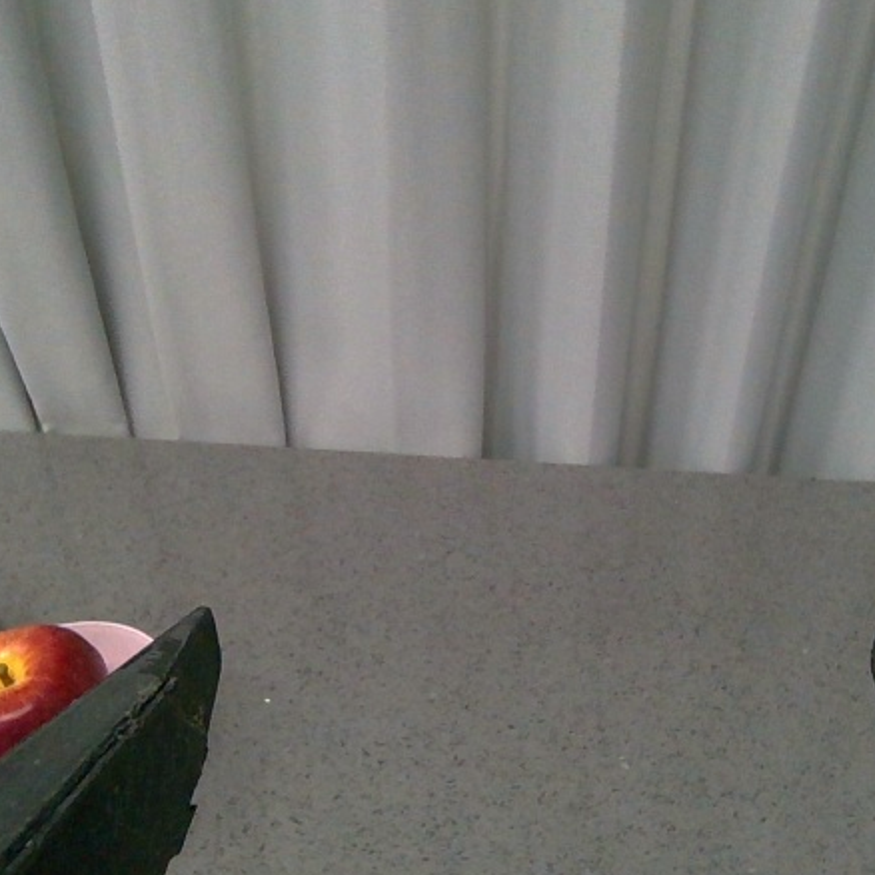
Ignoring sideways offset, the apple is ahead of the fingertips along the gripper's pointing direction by 7.2 in.
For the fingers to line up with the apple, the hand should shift 8.3 in to the left.
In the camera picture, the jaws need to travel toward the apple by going down.
